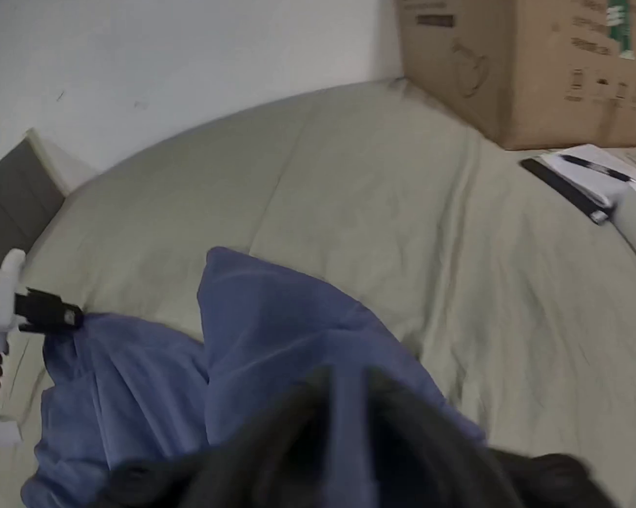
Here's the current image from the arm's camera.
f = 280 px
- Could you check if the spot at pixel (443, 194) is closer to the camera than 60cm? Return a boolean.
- True
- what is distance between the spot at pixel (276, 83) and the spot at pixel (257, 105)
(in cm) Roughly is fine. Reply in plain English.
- Straight-line distance, the spot at pixel (276, 83) to the spot at pixel (257, 105): 10cm.
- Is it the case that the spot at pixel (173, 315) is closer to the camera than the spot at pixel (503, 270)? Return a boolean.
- False
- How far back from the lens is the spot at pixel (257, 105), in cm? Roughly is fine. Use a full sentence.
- In this image, the depth of the spot at pixel (257, 105) is roughly 84cm.
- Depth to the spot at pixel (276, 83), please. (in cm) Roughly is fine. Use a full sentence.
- The distance between the lens and the spot at pixel (276, 83) is 80cm.
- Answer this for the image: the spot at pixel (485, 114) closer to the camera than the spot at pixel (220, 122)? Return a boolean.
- True
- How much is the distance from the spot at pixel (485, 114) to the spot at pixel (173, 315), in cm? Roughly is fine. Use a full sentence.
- The vector from the spot at pixel (485, 114) to the spot at pixel (173, 315) has a length of 58cm.
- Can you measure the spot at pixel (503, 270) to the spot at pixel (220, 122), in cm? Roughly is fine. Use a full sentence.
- A straight line from the spot at pixel (503, 270) to the spot at pixel (220, 122) would be 87cm long.
